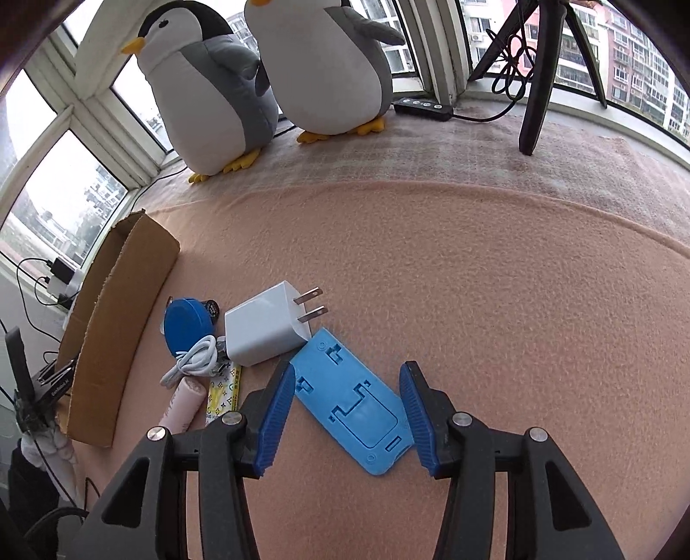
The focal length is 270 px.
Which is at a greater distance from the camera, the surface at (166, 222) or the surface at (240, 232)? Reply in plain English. Between the surface at (166, 222) and the surface at (240, 232), the more distant from the lens is the surface at (166, 222).
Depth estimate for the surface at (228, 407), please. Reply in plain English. The camera sees the surface at (228, 407) at a depth of 13.9 cm.
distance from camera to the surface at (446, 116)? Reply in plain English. The photo places the surface at (446, 116) at a depth of 20.9 cm.
